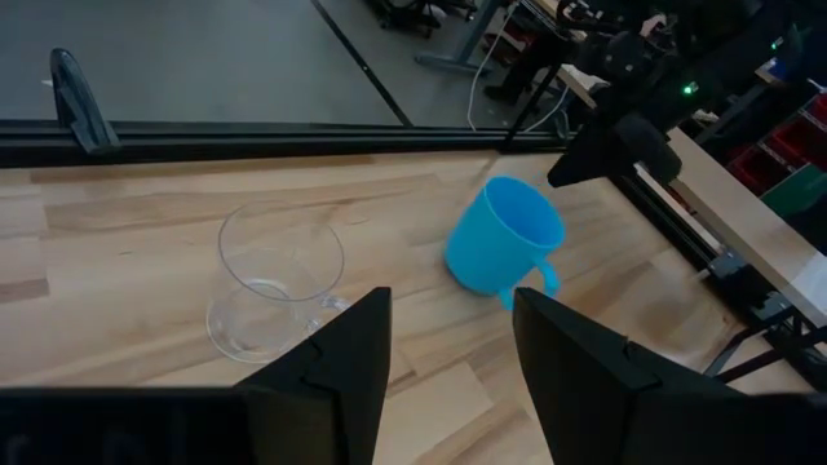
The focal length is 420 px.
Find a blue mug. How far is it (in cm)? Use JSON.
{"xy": [502, 246], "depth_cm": 36.4}
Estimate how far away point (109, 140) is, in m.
0.302
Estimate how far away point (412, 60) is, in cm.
280.1
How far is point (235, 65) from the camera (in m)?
1.912
